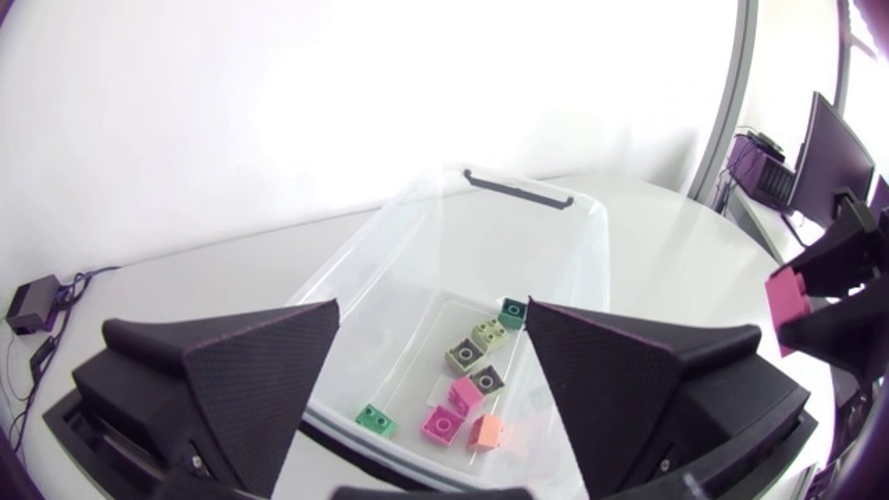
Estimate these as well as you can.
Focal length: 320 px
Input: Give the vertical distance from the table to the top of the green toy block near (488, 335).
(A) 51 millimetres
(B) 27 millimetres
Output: (B)
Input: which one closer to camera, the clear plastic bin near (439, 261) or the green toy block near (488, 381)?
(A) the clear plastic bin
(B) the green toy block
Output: (B)
